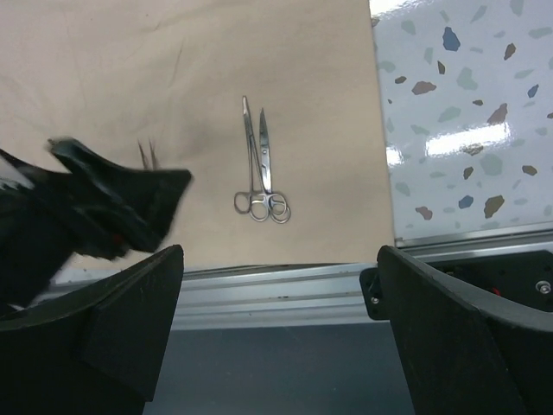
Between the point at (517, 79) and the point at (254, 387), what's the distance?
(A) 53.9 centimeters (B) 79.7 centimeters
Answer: A
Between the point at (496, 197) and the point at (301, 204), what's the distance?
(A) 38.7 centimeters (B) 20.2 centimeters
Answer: B
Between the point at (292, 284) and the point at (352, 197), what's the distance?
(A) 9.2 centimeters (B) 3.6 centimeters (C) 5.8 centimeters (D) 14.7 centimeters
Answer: D
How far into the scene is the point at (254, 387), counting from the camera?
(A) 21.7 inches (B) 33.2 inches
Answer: A
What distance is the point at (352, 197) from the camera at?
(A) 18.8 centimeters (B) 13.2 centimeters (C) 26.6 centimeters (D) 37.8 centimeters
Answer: D
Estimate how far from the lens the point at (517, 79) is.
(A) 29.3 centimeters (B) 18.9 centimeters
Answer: A
